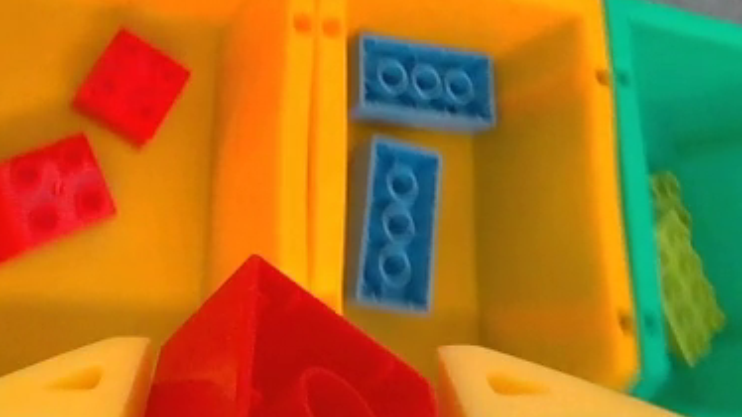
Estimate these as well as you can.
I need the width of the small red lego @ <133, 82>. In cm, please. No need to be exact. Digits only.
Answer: 3
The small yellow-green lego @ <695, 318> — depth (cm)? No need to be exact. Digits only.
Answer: 34
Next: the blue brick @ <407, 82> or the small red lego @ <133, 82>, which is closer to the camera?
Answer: small red lego
